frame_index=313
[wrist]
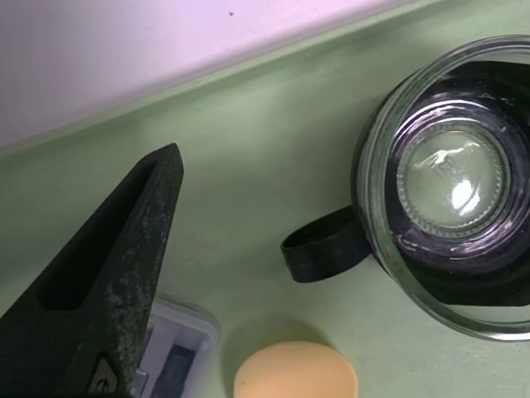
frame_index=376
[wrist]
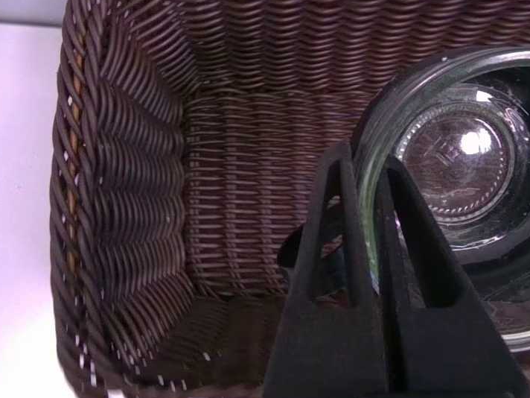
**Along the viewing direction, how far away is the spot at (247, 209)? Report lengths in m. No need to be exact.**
0.30 metres

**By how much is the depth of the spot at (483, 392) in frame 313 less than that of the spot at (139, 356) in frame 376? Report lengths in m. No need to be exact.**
0.04 metres

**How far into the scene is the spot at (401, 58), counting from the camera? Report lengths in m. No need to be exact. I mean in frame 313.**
0.16 metres

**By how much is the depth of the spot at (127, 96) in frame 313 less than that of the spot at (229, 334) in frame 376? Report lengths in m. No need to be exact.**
0.08 metres

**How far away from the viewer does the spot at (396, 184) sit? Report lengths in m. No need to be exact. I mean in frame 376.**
0.10 metres

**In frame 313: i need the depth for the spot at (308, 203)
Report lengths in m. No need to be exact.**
0.17 metres

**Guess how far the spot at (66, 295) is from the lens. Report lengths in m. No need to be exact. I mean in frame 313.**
0.08 metres

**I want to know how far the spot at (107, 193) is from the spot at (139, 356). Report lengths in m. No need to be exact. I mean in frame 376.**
0.07 metres

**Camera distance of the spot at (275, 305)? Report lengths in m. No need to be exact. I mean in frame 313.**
0.17 metres

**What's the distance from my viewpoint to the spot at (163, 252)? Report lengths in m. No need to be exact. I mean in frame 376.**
0.26 metres

